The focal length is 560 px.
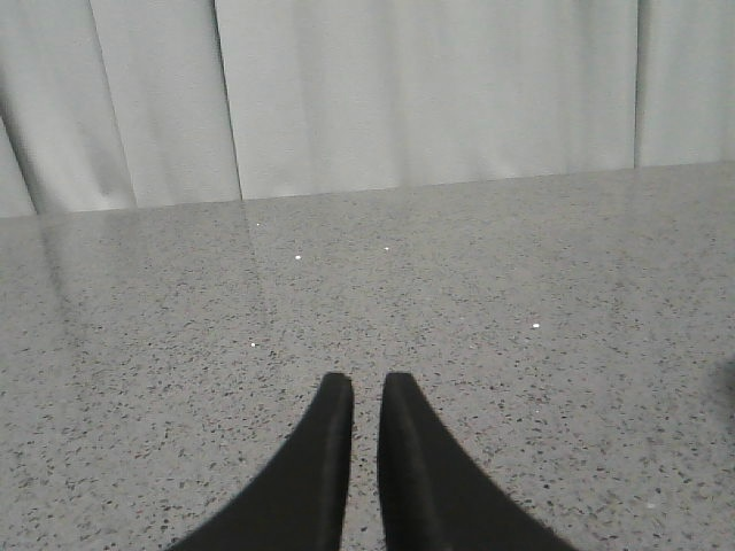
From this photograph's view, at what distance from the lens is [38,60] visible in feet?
1.96

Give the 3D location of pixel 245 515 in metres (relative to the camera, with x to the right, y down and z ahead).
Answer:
(-0.014, 0.031, 0.066)

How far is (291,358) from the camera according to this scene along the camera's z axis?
0.32 metres

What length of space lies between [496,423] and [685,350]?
0.377ft

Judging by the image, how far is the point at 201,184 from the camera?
2.088 feet

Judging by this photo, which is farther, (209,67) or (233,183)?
(233,183)

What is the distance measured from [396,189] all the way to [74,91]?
35.8 cm

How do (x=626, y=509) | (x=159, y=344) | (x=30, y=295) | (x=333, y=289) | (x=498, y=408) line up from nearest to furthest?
1. (x=626, y=509)
2. (x=498, y=408)
3. (x=159, y=344)
4. (x=333, y=289)
5. (x=30, y=295)

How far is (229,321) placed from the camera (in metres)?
0.37

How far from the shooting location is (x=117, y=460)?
25.2 cm

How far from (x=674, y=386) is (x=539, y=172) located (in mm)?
401

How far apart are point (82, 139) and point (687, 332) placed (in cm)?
60.2

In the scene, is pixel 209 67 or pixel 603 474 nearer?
pixel 603 474

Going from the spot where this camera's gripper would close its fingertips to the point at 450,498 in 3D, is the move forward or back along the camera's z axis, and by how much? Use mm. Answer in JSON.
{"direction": "back", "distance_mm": 44}

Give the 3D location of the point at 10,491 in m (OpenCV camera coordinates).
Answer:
(-0.150, 0.101, 0.240)

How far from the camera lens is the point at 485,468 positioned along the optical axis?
228 mm

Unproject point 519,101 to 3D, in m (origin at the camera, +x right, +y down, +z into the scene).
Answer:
(0.162, -0.162, 0.609)

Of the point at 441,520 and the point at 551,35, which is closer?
the point at 441,520

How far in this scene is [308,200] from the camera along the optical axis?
622 mm

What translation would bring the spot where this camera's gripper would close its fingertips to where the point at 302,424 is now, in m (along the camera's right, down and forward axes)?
(-0.010, -0.006, -0.026)

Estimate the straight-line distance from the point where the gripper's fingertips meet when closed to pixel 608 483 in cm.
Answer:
14.4

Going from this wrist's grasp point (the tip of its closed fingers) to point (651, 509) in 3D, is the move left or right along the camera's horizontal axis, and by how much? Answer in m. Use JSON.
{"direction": "right", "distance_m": 0.101}

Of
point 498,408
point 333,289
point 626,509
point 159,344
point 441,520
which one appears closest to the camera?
point 441,520

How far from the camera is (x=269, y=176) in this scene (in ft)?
2.08

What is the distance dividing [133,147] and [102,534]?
484mm

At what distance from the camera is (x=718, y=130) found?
617mm

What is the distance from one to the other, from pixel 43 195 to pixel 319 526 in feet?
2.31
